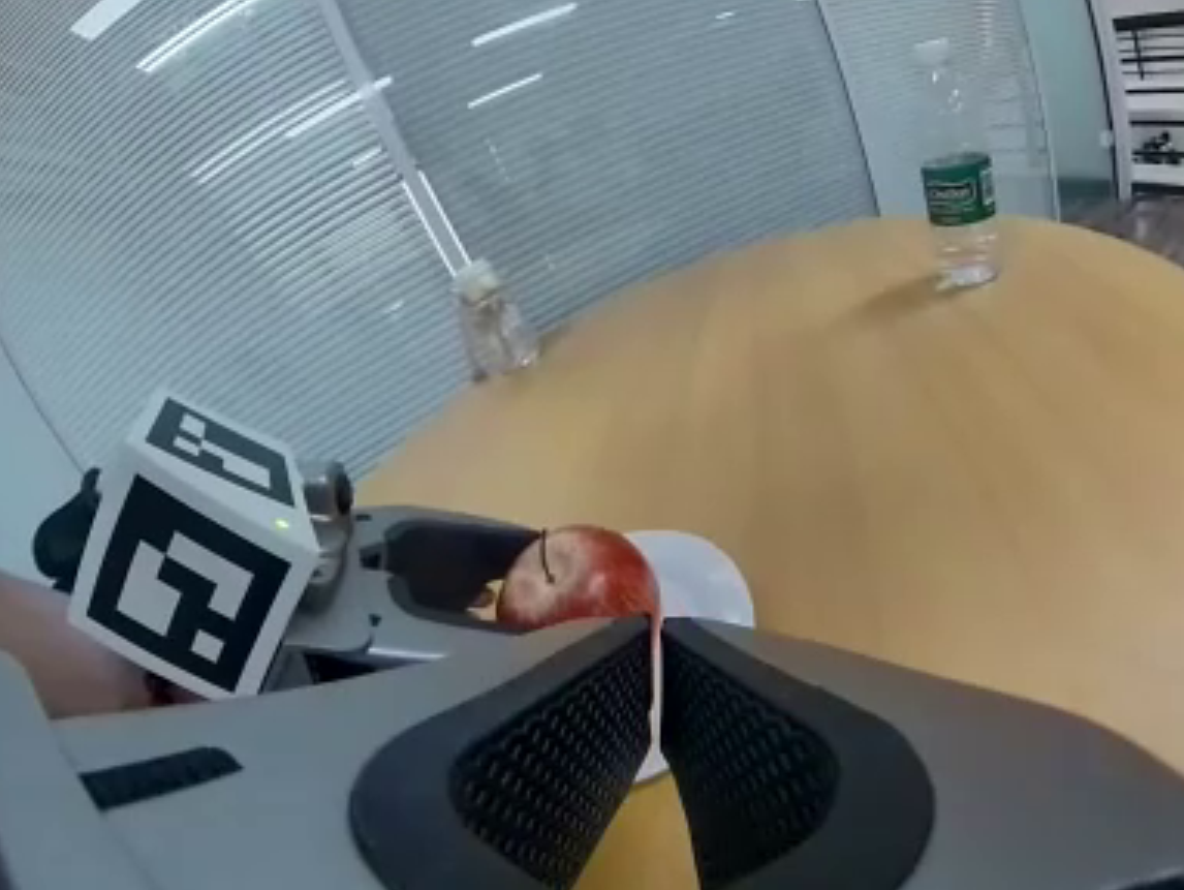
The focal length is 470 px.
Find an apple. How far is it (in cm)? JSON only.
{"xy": [581, 572], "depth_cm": 19.5}
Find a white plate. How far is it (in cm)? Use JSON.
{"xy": [698, 578], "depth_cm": 24.8}
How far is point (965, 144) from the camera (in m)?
0.337
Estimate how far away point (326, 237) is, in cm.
77.6
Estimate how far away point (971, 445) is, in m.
0.251
